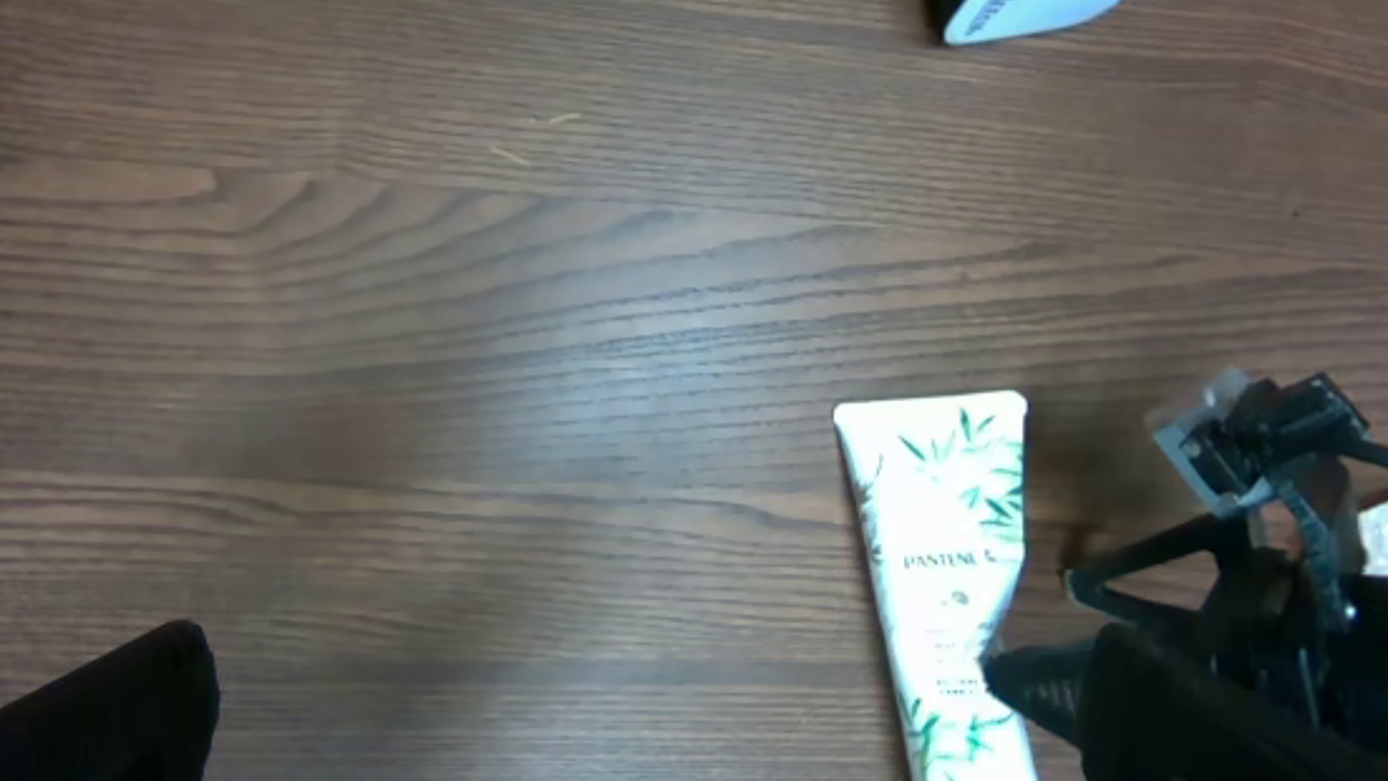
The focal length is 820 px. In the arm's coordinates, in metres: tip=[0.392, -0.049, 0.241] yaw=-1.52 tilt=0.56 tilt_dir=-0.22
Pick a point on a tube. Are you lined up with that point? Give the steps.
Tube: at (930, 449)
Where the gripper would land: (535, 509)
Offset right in the picture ≈ 0.173 m
Offset up in the picture ≈ 0.026 m
Picture right, in the arm's axes = (cos(yaw), sin(yaw)) = (cos(-1.52), sin(-1.52)) = (0.051, -0.999)
Picture up, in the arm's axes = (-sin(yaw), cos(yaw)) = (0.999, 0.051)
Move = offset right · picture right + offset up · picture up = 0.173 · (0.051, -0.999) + 0.026 · (0.999, 0.051) = (0.035, -0.172) m
New position = tip + move = (0.392, -0.049) + (0.035, -0.172) = (0.427, -0.221) m
Distance to move = √(0.035² + (-0.172)²) = 0.176 m
Lined up (within 0.02 m)? 0.176 ≥ 0.02, so no
